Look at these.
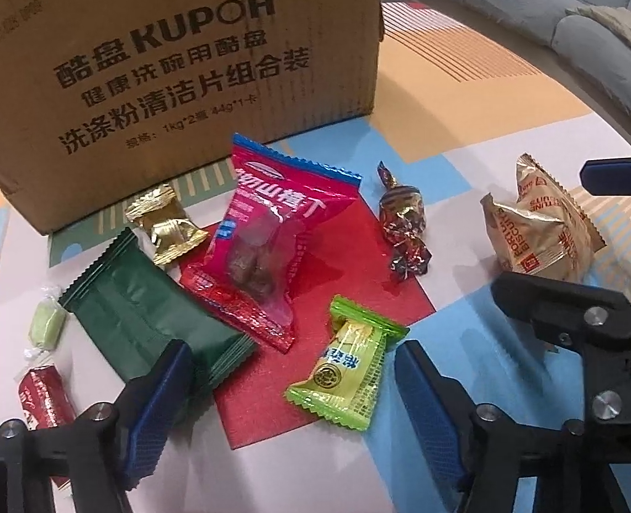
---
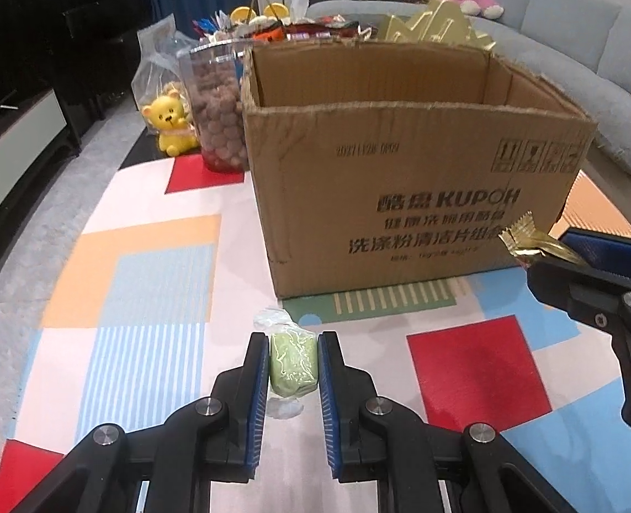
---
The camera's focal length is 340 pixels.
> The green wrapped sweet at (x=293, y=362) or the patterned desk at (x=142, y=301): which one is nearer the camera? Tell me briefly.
the green wrapped sweet
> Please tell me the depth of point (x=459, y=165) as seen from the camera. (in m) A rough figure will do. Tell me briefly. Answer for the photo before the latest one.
Looks like 0.18 meters.
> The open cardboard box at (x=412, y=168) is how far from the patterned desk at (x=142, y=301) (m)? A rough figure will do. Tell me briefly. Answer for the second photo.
About 0.23 meters, straight-line.
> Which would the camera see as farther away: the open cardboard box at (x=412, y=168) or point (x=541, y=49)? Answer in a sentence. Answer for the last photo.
Point (x=541, y=49) is the more distant one.
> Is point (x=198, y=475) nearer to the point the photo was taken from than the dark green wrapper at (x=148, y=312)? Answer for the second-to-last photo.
yes
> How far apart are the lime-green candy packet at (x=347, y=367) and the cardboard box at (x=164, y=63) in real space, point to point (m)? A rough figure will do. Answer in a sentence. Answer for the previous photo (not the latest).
My estimate is 0.15 meters.
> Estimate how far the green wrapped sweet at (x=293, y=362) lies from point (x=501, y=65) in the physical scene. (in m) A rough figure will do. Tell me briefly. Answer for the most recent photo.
Around 0.31 meters, point to point.
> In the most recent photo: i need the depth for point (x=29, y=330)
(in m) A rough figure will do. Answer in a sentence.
It's about 0.69 meters away.
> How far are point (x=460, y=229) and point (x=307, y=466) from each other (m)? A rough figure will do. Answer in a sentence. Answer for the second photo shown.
My estimate is 0.18 meters.
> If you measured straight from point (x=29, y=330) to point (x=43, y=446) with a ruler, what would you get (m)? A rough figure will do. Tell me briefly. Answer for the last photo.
~0.80 meters
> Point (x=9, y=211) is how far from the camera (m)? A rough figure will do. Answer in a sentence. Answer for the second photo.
It's roughly 0.88 meters from the lens.
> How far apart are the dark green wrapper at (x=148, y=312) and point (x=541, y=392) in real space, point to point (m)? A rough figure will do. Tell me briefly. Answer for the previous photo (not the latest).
Straight line: 0.17 meters.
